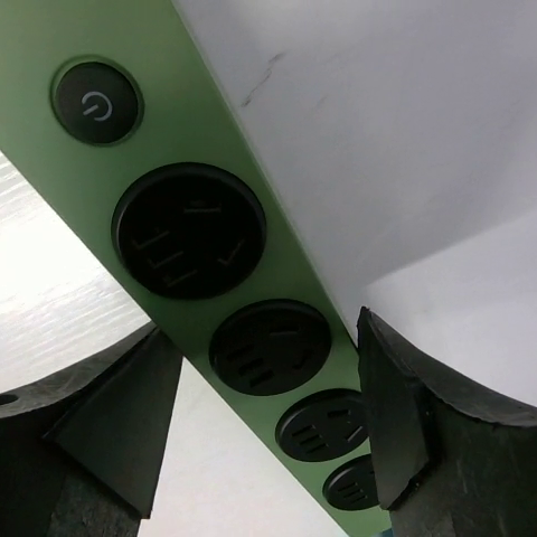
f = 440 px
Query: With axes x right, y down, z forward, give the vector in cm that goes from the camera to the power button.
Result: (-3.7, -3.1, 8.7)
Query: Tell me where the green power strip is, measured from the fingertips: x, y, z in cm, camera axes x right, y down, z forward.
Result: (-4.6, -5.7, -7.0)
